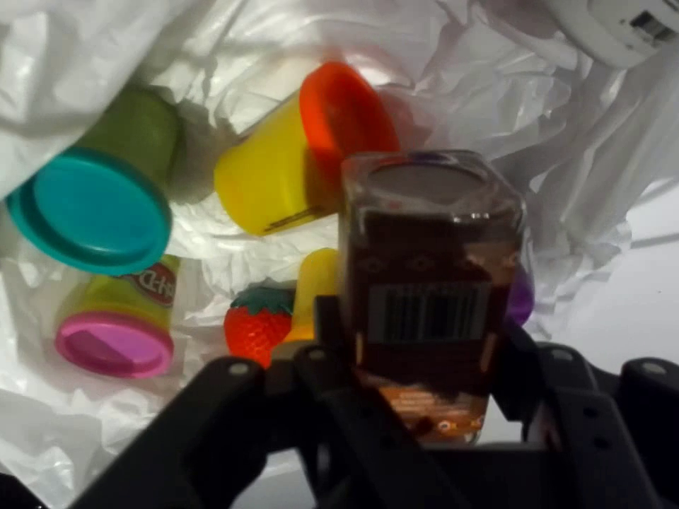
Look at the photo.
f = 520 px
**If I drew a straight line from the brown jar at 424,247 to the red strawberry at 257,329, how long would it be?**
Roughly 14 cm.

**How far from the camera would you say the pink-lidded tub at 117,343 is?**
Looks like 22 cm.

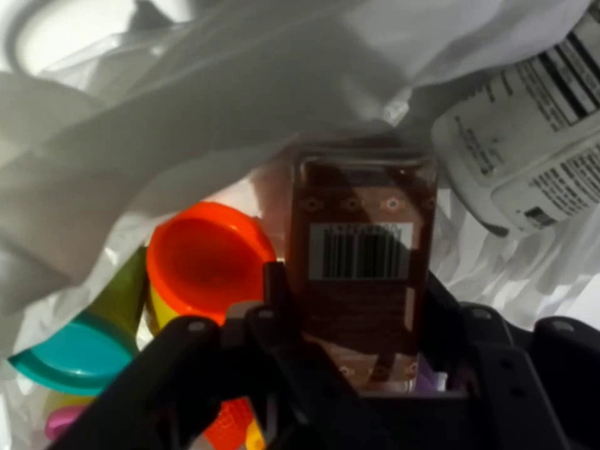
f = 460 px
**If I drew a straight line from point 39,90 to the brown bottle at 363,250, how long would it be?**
Roughly 12 cm.

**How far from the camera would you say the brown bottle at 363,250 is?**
Looks like 14 cm.

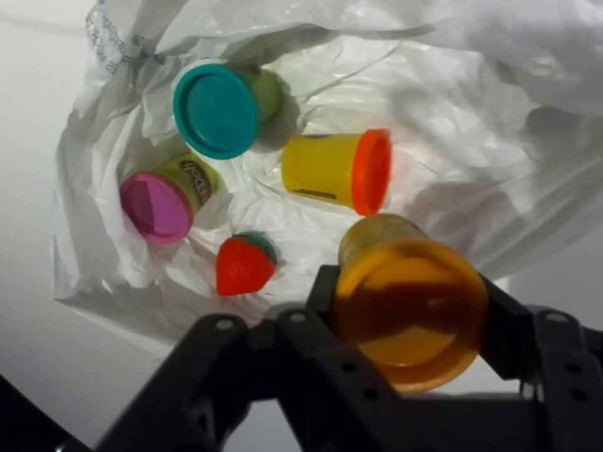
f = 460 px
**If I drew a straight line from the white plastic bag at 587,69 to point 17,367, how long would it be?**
Roughly 68 cm.

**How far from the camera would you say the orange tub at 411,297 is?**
Looks like 14 cm.

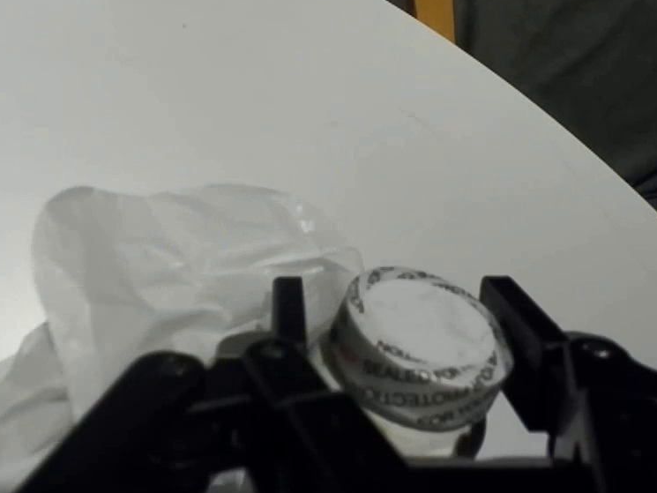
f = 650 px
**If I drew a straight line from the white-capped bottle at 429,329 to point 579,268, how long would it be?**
Roughly 27 cm.

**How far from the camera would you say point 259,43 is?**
Looks like 32 cm.

